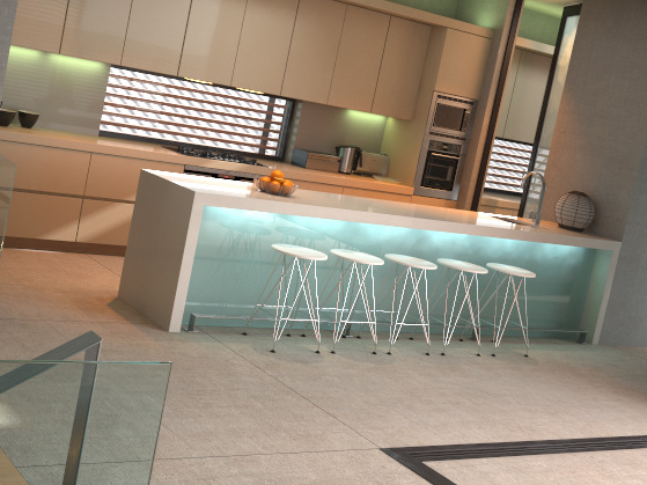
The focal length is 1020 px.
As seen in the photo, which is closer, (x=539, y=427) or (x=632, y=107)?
(x=539, y=427)

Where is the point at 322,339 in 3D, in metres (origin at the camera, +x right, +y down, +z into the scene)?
(-0.01, 0.66, 7.03)

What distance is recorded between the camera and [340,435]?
203 inches

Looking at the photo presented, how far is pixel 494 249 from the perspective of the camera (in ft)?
26.6

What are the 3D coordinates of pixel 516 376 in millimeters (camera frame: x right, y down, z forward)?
(1325, 918, 7136)

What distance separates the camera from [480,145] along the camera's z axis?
33.4 ft

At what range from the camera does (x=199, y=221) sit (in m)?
6.34

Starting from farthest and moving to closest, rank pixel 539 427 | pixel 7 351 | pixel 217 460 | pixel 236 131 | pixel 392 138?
pixel 392 138
pixel 236 131
pixel 539 427
pixel 7 351
pixel 217 460

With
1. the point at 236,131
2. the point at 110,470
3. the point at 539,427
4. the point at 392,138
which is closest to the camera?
the point at 110,470

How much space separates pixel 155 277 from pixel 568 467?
2.78m

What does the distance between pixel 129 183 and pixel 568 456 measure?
4203 millimetres

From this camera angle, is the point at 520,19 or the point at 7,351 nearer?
the point at 7,351

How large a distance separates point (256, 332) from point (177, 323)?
634 millimetres

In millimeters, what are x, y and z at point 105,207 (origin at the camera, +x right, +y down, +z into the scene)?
(-1752, -280, 8177)

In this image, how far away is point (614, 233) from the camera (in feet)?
28.8

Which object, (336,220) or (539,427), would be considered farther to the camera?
(336,220)

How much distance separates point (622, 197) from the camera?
874 centimetres

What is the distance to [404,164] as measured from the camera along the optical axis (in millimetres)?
10103

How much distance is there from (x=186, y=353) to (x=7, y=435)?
3.83 m

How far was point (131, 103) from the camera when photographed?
29.2 feet

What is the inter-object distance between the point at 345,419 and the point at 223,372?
0.80 m

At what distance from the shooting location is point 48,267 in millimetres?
7445

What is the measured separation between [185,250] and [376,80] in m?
3.96
